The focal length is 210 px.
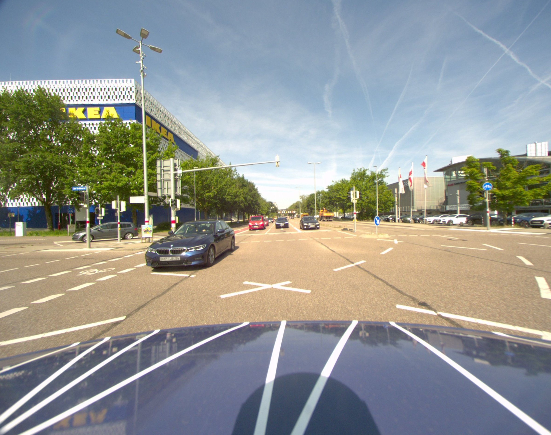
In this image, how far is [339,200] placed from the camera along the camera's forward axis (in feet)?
164

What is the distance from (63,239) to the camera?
844 inches

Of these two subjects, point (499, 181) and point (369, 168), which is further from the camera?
point (369, 168)

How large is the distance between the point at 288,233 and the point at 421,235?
10602mm

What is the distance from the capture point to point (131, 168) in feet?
89.8

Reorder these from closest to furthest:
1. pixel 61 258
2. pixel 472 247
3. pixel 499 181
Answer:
pixel 472 247 → pixel 61 258 → pixel 499 181

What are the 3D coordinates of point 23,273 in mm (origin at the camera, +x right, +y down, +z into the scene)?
(-8355, 1879, 7426)

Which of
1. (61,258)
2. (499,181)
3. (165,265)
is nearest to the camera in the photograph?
(165,265)

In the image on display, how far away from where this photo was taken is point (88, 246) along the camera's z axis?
1486 cm

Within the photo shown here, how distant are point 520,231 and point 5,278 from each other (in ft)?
89.0

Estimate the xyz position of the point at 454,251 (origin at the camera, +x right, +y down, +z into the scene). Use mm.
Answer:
(6974, 1316, 7890)

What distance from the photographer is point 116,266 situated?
26.6 ft

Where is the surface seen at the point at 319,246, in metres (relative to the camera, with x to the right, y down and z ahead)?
(2.26, 1.46, 10.62)

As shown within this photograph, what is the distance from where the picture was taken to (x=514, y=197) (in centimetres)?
1644

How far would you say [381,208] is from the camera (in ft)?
128

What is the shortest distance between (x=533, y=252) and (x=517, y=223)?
45.2 feet

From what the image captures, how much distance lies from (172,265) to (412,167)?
108 ft

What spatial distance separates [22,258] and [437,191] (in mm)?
74399

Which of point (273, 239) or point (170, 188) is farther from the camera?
point (170, 188)

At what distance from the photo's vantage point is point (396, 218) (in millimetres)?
36215

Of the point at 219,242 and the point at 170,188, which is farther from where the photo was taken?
the point at 170,188

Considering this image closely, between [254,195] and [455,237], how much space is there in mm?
59514

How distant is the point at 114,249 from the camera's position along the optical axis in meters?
12.2
